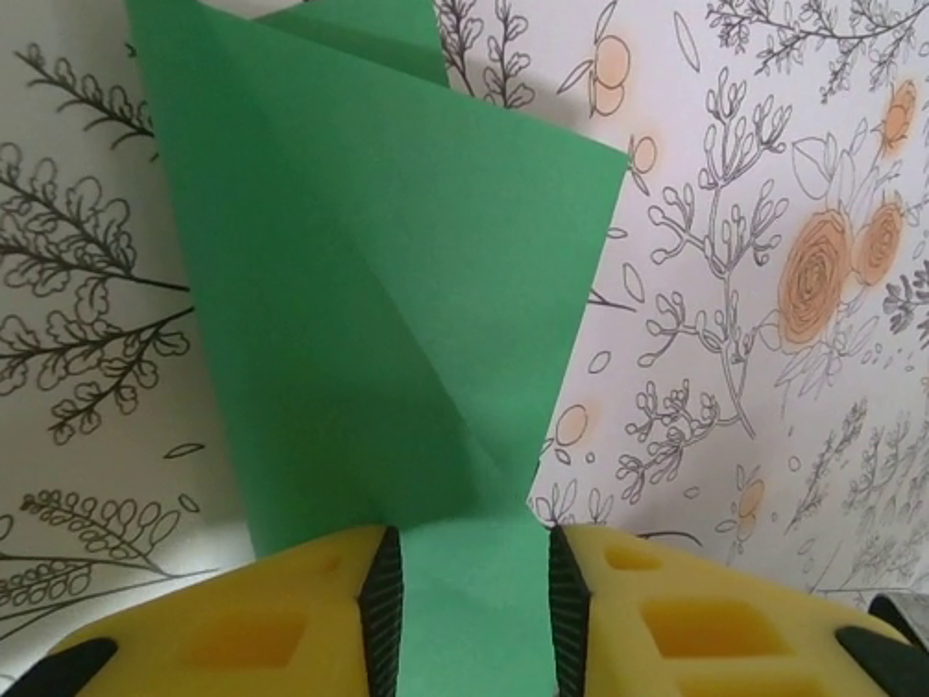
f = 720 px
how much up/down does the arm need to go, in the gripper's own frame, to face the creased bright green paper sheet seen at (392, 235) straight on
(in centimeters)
3.5 cm up in the wrist view.

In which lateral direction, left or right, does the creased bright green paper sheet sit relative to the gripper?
The creased bright green paper sheet? left.

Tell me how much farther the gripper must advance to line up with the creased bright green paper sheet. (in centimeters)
I'd say 2.4 cm.

